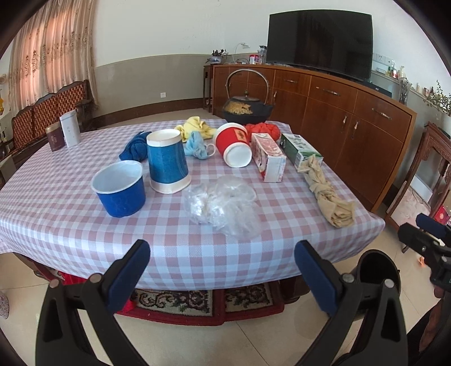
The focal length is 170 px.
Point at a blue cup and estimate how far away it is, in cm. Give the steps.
Pixel: (169, 176)
Endpoints: (148, 165), (185, 157)
Apparent size = sqrt((185 - 148)^2 + (165 - 157)^2) = 38 px
Real size: about 5.7 cm
Distance from the camera = focal length * real size / apparent size = 170 * 5.7 / 38 = 25.5 cm
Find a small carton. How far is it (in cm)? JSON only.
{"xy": [298, 150], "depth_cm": 31.6}
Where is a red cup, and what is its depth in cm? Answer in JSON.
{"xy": [230, 136], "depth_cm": 30.9}
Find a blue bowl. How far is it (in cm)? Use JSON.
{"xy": [124, 198], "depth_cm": 19.6}
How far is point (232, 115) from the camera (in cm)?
46.7
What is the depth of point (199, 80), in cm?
238.1
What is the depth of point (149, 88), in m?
2.111
